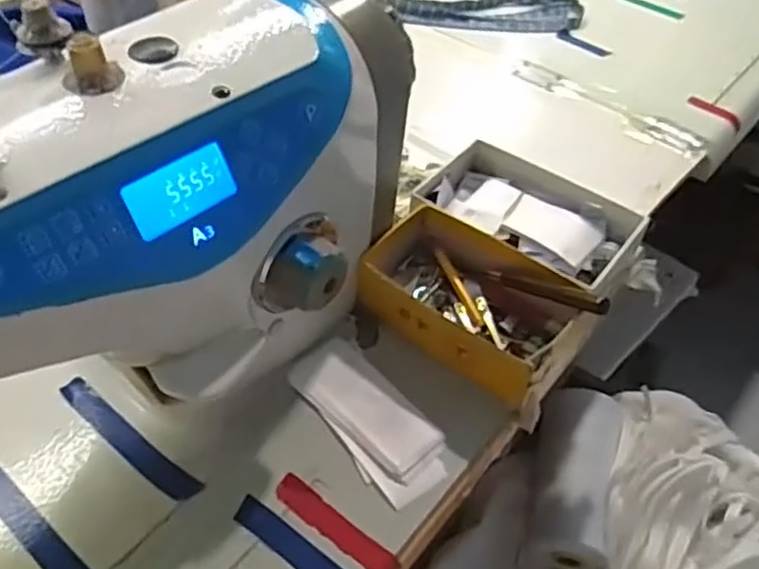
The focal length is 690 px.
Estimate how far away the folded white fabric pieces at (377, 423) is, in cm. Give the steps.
Edges: (316, 347), (433, 487)
Real size ≈ 12.1 cm
Size in the image = √((433 − 316)² + (487 − 347)²) = 182 px
Distance from the camera = focal length × real size ÷ size in the image = 690 × 12.1 ÷ 182 = 45.9 cm
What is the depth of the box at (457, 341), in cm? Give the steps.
Edges: (384, 234), (565, 369)
Real size ≈ 16.0 cm
Size in the image = √((565 − 384)² + (369 − 234)²) = 226 px
Distance from the camera = focal length × real size ÷ size in the image = 690 × 16.0 ÷ 226 = 48.8 cm
